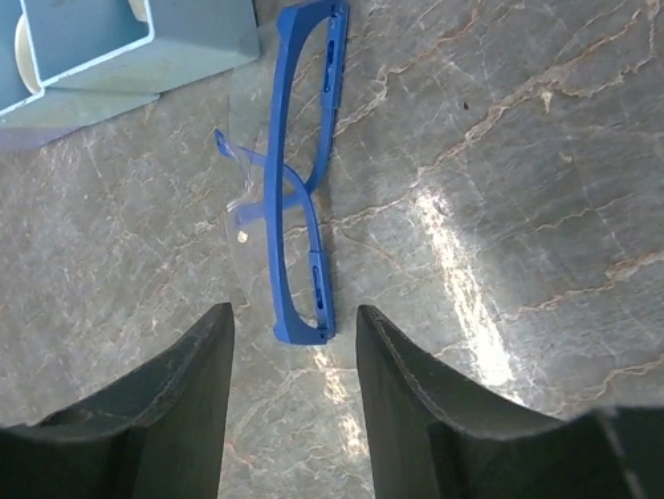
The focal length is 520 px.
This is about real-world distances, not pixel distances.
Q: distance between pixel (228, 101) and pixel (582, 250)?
17.5 cm.

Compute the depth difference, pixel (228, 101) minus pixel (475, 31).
6.5 cm.

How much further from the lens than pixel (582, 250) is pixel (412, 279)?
3.6 cm.

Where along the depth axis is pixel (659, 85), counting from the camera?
16.9 cm.

